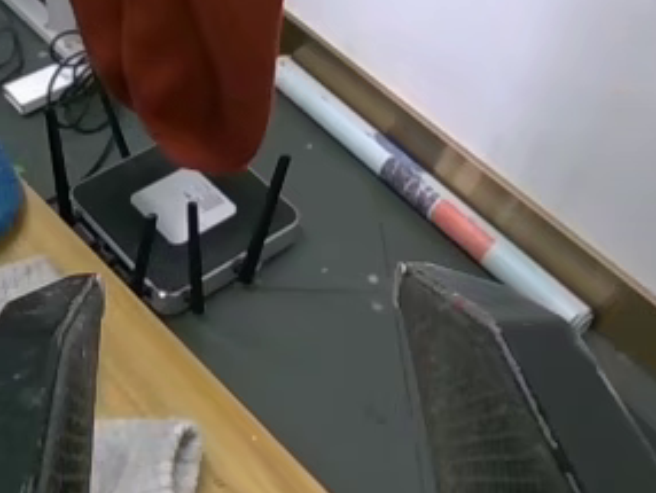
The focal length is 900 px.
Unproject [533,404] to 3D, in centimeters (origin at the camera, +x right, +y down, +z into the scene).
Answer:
(1.5, 1.2, 7.2)

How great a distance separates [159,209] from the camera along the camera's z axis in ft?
3.706

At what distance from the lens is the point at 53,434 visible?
6.8cm

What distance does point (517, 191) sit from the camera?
1211 millimetres

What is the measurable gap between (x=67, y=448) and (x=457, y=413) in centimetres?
3.7

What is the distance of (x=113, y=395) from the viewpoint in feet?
0.984

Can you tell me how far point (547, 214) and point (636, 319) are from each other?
16.4cm

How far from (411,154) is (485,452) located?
4.121ft

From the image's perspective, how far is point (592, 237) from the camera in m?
1.155

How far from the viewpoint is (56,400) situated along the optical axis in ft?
0.232

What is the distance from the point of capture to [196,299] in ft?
3.555

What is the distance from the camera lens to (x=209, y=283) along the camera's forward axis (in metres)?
1.106

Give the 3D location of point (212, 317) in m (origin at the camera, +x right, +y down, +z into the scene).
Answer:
(-0.147, 0.090, 1.118)

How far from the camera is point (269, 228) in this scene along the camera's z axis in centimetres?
111.4

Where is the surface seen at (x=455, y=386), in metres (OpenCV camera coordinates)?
(0.012, 0.013, 0.089)
